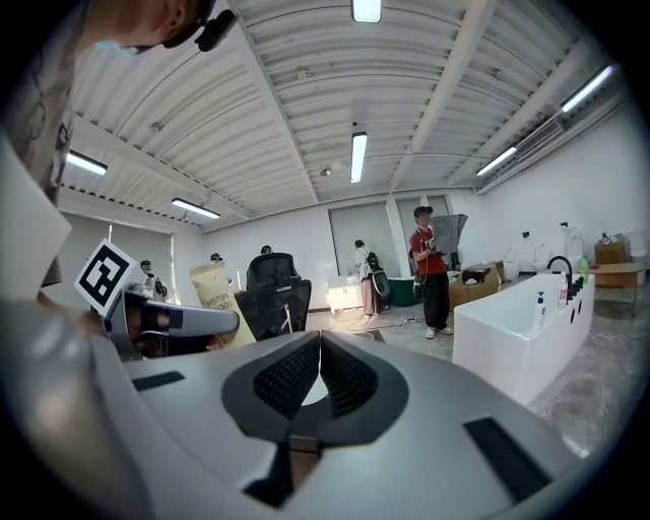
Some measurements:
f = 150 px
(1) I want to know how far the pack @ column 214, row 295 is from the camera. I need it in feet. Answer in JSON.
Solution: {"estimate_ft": 0.6}
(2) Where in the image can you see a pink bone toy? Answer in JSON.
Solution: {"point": null}
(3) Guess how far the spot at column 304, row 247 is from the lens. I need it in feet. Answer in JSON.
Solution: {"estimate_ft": 12.6}
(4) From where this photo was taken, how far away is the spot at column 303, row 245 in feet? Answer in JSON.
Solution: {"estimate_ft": 12.7}
